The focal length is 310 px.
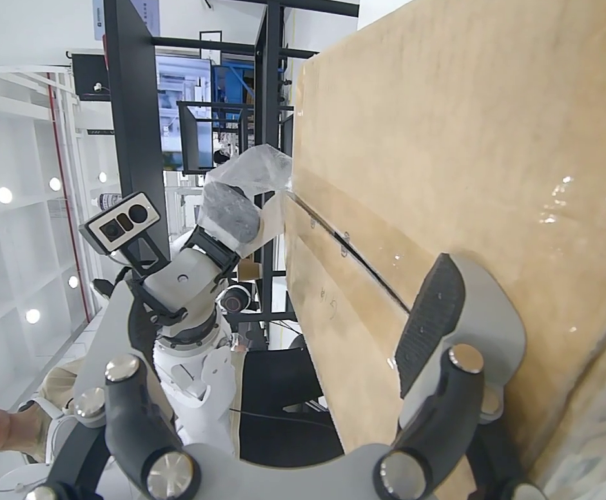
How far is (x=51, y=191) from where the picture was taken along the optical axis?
4.795m

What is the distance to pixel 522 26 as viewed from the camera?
0.077 meters

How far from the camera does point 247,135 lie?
1594 mm

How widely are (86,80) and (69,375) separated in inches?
127.01

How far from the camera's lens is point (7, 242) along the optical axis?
4.171 metres

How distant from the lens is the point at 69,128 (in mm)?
4511

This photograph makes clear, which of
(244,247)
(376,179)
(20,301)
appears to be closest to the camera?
(376,179)

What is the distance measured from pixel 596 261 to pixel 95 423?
11.7cm

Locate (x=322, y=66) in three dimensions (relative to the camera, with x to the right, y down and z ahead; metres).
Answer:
(0.013, -0.134, 0.225)

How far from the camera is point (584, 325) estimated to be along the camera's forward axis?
2.53 inches

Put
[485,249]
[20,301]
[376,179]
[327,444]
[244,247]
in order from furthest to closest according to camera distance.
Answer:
1. [20,301]
2. [327,444]
3. [244,247]
4. [376,179]
5. [485,249]

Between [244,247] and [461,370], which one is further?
[244,247]

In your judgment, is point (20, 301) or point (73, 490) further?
point (20, 301)

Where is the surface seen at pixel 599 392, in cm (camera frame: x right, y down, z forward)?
(6.3, 3.1, 6.2)

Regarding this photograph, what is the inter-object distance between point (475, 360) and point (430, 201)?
0.063m

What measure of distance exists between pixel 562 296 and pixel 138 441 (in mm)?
97

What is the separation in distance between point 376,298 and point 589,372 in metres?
0.098

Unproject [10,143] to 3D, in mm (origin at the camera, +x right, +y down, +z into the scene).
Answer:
(-4132, -1491, 4155)

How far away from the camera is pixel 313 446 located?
75.2 centimetres

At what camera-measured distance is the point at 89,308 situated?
17.393 ft

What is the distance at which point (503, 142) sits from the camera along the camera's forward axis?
0.279 ft

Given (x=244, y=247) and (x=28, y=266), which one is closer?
(x=244, y=247)

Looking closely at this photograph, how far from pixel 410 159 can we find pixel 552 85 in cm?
6.0
